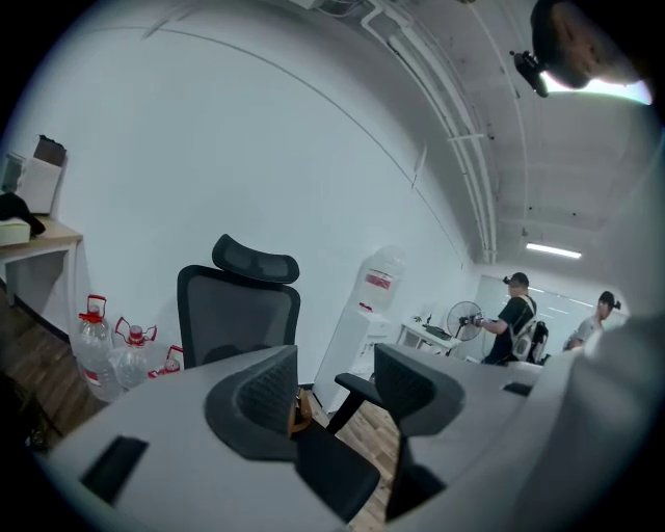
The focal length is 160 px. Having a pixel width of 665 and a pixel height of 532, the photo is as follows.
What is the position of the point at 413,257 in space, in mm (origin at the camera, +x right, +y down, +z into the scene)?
(876, -105, 1618)

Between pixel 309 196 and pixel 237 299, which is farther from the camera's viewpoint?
pixel 309 196

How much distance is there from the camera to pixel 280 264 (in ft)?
2.187

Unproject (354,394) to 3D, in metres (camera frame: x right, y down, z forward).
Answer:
(0.073, 0.441, 0.450)

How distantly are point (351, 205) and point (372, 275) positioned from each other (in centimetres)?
52.3

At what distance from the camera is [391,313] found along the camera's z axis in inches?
62.05

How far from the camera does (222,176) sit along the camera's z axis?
606mm

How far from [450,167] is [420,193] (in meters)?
1.242

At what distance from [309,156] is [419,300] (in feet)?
6.653

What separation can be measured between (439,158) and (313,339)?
2636 millimetres

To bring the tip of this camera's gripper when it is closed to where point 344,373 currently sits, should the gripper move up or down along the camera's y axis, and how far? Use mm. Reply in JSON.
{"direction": "down", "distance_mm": 358}

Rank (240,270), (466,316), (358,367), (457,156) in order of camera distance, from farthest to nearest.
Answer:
1. (466,316)
2. (457,156)
3. (358,367)
4. (240,270)

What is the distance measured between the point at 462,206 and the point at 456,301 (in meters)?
2.249

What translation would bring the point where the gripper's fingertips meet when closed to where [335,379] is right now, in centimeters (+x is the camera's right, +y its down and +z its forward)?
(-0.2, 36.3, 39.3)

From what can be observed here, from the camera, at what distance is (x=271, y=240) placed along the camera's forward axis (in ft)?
2.652

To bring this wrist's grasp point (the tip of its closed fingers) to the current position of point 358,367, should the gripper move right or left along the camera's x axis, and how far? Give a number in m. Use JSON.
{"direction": "right", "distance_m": 0.174}

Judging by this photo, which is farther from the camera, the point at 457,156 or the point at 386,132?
the point at 457,156

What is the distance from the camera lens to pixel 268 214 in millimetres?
772

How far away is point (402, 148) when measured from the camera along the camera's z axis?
1239mm

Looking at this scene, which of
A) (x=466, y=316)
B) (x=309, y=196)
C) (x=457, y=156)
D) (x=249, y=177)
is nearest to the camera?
(x=249, y=177)

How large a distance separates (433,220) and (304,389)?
2.326m

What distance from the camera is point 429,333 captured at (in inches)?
62.46

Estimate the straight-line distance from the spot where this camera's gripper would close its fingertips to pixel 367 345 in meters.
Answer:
1.033

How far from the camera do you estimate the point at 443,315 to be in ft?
9.036

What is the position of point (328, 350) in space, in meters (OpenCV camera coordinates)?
(-0.037, 0.671, 1.161)

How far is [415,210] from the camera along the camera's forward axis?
1495 millimetres

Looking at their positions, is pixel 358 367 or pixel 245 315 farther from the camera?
pixel 358 367
